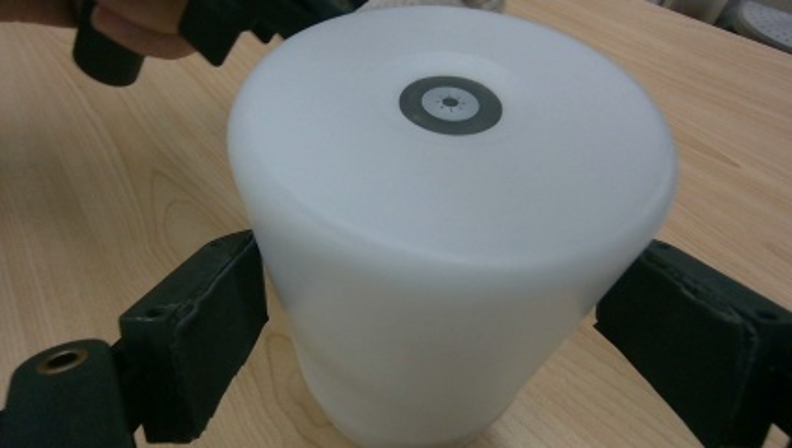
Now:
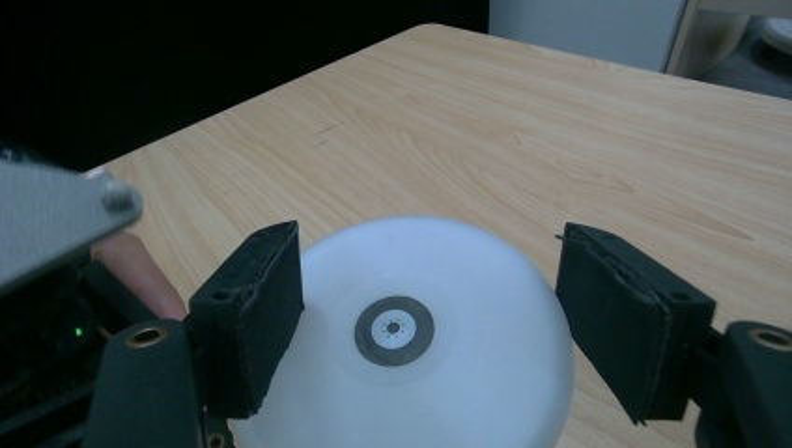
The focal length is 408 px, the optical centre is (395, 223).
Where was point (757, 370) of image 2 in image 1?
on the gripper
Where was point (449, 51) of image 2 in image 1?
out of view
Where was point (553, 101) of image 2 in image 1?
[560, 18]
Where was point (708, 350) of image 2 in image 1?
on the gripper
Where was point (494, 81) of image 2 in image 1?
out of view
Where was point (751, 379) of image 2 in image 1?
on the gripper
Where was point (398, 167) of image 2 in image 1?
hidden
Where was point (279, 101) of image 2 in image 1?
out of view
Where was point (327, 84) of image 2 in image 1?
out of view
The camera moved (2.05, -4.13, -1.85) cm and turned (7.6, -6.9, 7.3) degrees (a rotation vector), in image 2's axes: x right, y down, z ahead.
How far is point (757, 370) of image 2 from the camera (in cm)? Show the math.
In image 1: it moves with the camera, so can't triangulate
Depth by eye ~ 5.4 cm
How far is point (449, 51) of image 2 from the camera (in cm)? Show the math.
In image 1: out of view, so can't triangulate
Depth by eye ~ 52.5 cm
